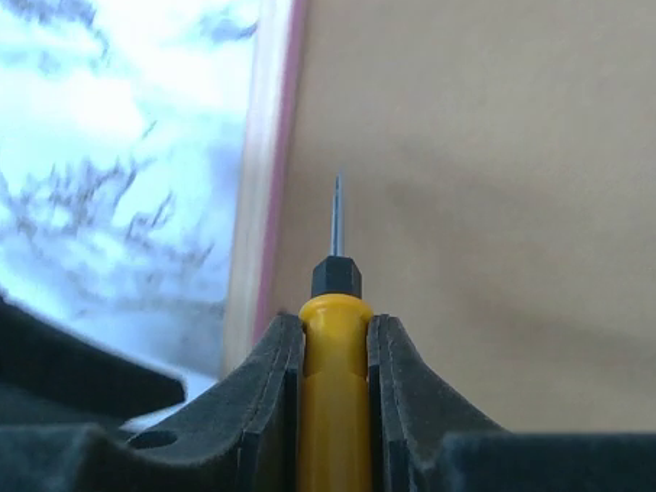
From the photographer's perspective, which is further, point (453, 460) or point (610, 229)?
point (610, 229)

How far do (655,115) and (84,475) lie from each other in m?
0.196

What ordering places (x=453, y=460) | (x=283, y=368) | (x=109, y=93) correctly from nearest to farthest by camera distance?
(x=453, y=460) < (x=283, y=368) < (x=109, y=93)

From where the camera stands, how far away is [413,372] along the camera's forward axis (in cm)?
10.1

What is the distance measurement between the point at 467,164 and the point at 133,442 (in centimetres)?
16.1

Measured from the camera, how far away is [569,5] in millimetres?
186

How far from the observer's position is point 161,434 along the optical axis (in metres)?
0.075

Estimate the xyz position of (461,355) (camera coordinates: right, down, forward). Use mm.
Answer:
(51, 42, 213)

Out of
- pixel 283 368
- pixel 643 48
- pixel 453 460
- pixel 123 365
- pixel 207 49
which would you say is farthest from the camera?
pixel 207 49

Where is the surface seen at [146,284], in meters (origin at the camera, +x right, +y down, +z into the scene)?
(-0.089, 0.019, 0.287)

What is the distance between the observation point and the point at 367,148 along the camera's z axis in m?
0.220

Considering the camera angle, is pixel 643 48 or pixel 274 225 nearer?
pixel 643 48

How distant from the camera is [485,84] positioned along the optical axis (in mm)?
199

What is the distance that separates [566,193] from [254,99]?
137mm

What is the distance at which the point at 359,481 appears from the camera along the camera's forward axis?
102 mm

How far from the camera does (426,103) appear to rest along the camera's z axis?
0.209 metres

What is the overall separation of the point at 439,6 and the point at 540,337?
12.5 centimetres

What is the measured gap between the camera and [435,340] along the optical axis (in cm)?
21.7

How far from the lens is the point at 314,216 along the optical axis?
9.16 inches

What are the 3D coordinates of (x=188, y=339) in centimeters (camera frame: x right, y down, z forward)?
(-6.7, 4.5, 27.9)

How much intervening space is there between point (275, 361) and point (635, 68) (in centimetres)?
15.3

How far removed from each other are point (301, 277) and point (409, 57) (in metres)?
0.096

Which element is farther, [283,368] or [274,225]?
[274,225]
